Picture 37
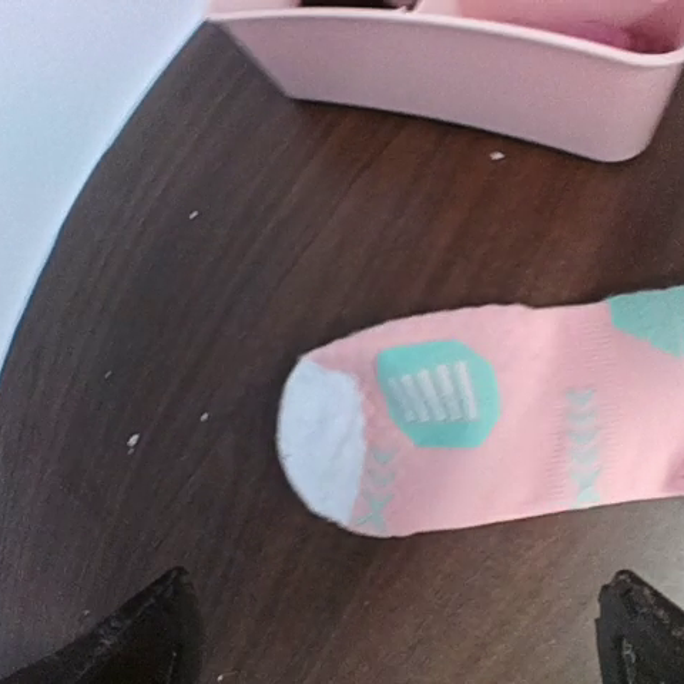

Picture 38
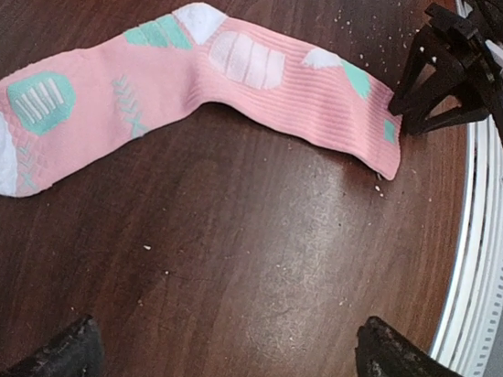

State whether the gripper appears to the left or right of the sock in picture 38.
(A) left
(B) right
(B)
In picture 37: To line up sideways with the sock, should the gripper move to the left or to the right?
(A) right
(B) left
(A)
